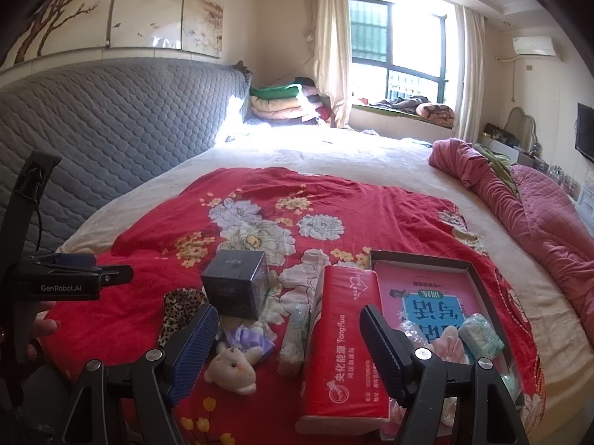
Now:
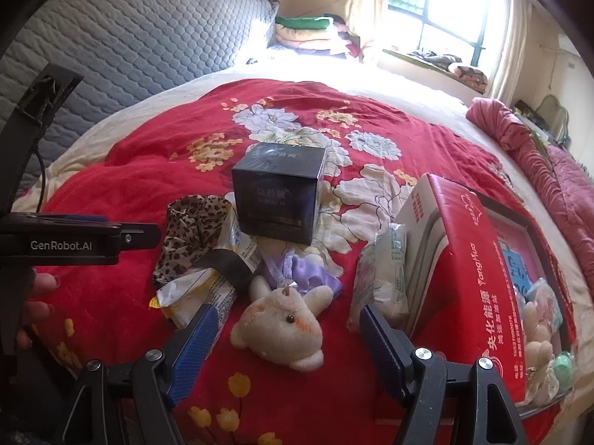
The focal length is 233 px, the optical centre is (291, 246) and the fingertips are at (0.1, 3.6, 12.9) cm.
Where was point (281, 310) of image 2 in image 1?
[228, 360]
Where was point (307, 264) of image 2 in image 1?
[250, 333]
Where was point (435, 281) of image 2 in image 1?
[311, 341]
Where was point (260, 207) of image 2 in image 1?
[221, 298]
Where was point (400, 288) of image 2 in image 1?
[298, 346]
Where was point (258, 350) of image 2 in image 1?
[218, 383]
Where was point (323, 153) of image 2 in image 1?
[262, 254]
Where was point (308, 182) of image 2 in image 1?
[247, 282]
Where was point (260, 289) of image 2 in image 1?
[221, 349]
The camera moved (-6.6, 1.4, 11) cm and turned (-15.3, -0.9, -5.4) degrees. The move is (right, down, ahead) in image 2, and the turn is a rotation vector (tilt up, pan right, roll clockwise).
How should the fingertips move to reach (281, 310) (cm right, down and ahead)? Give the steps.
Match in image 1: (228, 360)
Lens distortion: too large to triangulate
Depth by eye ≈ 13.7 cm
Right of the camera = (x - centre x) · depth / focal length = (281 - 291) · 13.7 / 233 = -0.6 cm
Down from the camera = (y - centre y) · depth / focal length = (310 - 246) · 13.7 / 233 = 3.8 cm
Offset = (right, down, depth) - fingertips = (-0.6, 3.8, 13.7) - (0.1, 3.6, 12.9) = (-0.7, 0.2, 0.8) cm
Is that point where the fingertips would close? maybe
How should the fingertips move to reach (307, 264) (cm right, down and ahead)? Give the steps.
Match in image 1: (250, 333)
Lens distortion: too large to triangulate
Depth by eye ≈ 18.0 cm
Right of the camera = (x - centre x) · depth / focal length = (307 - 291) · 18.0 / 233 = 1.2 cm
Down from the camera = (y - centre y) · depth / focal length = (264 - 246) · 18.0 / 233 = 1.4 cm
Offset = (right, down, depth) - fingertips = (1.2, 1.4, 18.0) - (0.1, 3.6, 12.9) = (1.1, -2.2, 5.1) cm
Is that point where the fingertips would close? no
